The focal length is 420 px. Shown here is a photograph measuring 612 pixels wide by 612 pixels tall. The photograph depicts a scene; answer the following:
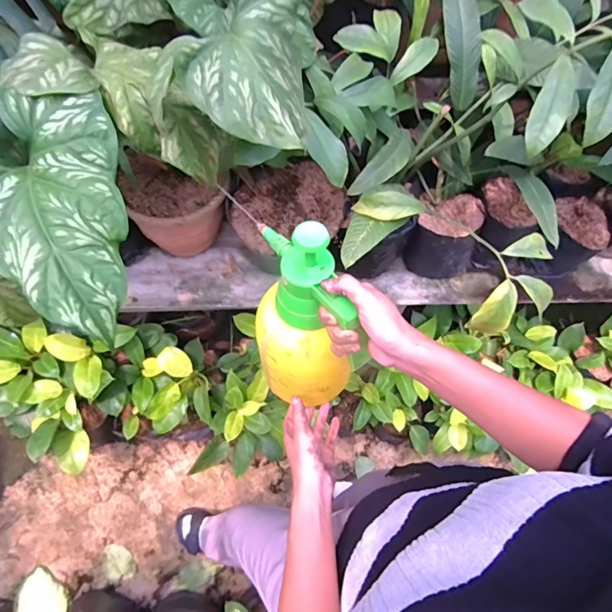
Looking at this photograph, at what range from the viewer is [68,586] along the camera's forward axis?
1.039 metres

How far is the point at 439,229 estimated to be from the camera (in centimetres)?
82.7

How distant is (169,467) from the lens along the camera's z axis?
46.72 inches

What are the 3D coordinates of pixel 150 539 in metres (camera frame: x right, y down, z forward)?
(-0.414, 0.621, 1.115)

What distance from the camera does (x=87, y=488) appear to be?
1.137m

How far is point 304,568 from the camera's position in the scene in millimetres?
415

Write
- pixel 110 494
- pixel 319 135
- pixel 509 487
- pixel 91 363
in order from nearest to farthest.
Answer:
1. pixel 509 487
2. pixel 319 135
3. pixel 91 363
4. pixel 110 494

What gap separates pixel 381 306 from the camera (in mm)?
370

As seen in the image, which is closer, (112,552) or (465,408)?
(465,408)

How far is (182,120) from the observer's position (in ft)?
1.454

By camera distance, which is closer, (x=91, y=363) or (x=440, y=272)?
(x=440, y=272)

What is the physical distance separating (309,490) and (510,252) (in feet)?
1.291

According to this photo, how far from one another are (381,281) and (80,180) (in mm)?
662

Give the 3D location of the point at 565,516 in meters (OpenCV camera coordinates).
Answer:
(0.149, 0.122, 0.241)

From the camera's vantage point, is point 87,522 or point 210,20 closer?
point 210,20

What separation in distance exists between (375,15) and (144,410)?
0.977 metres

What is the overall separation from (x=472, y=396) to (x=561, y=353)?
0.977 metres

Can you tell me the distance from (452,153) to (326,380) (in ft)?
1.716

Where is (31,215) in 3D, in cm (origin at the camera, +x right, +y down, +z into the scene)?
(-25.5, -8.4, 38.9)

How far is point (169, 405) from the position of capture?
107.6 cm

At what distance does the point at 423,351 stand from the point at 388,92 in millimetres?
417

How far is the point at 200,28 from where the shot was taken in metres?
0.444

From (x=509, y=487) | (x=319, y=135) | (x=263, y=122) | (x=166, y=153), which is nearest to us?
(x=509, y=487)
